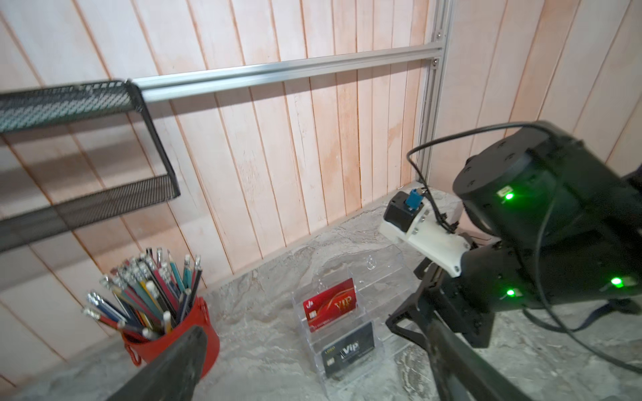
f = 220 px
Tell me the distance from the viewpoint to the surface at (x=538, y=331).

34.6 cm

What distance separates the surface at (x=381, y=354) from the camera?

34.2 cm

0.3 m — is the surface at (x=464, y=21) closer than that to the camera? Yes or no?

no

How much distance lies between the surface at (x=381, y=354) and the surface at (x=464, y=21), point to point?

75.6 cm

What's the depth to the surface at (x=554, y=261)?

14.9 cm

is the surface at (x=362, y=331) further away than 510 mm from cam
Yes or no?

no

